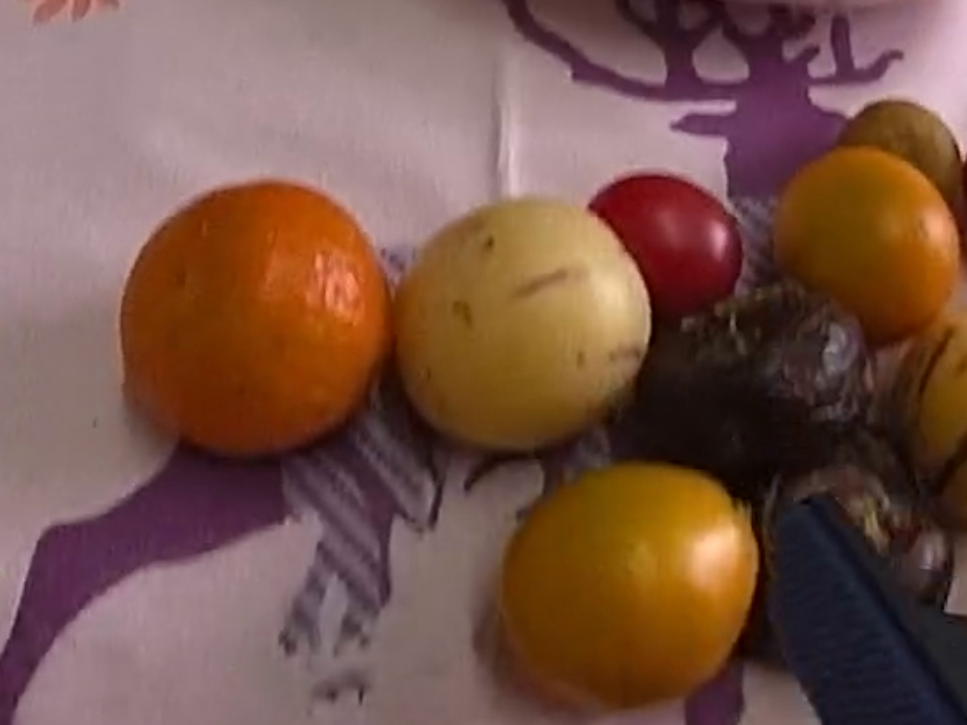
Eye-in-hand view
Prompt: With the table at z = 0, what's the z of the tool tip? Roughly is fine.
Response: 5 centimeters

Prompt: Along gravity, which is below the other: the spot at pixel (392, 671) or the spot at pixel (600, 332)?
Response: The spot at pixel (392, 671)

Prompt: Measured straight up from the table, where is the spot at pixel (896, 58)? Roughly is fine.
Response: 0 centimeters

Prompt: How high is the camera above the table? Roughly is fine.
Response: 17 centimeters

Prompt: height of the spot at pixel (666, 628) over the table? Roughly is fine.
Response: 3 centimeters

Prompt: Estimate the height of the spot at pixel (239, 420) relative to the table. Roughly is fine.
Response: 2 centimeters

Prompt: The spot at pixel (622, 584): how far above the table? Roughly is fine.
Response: 3 centimeters

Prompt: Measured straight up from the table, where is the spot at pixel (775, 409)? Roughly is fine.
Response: 3 centimeters

